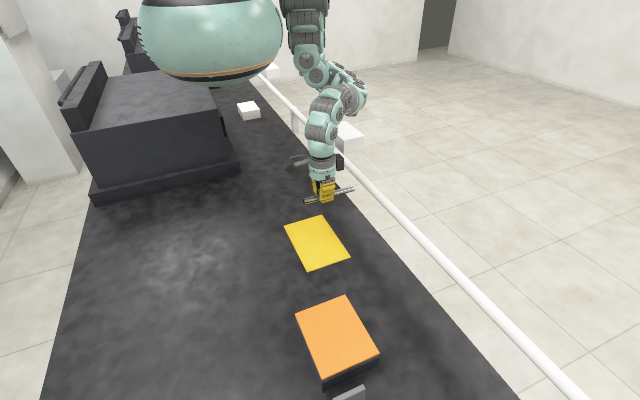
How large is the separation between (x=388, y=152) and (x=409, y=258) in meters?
1.450

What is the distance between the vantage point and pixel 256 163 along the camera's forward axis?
4.694ft

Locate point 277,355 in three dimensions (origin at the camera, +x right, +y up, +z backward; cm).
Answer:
(-9.6, -35.0, -73.5)

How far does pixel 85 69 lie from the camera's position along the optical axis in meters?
1.422

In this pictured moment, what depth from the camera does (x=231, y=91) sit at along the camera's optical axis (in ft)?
7.322

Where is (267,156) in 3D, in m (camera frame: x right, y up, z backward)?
(-0.238, 0.197, -1.478)

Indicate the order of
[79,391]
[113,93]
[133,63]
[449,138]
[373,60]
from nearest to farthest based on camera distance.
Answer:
[79,391], [113,93], [133,63], [449,138], [373,60]

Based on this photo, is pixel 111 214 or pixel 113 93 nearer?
pixel 111 214

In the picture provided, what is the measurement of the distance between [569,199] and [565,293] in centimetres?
104.6

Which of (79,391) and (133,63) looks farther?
(133,63)

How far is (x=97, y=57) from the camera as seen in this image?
4.203 metres

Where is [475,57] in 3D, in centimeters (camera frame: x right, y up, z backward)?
(278.1, 254.8, -583.7)

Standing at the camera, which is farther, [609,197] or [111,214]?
[609,197]

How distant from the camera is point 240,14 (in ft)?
2.235

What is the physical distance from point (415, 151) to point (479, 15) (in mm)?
3876

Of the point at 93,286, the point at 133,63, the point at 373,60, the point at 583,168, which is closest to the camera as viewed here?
the point at 93,286

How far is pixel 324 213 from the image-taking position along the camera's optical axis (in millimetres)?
1135

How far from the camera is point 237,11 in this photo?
0.678m

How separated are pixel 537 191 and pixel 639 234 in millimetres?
675

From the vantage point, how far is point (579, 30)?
425.0 cm

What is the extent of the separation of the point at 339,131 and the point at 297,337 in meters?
0.801

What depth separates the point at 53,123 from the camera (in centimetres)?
292.3

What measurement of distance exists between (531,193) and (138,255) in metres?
2.840
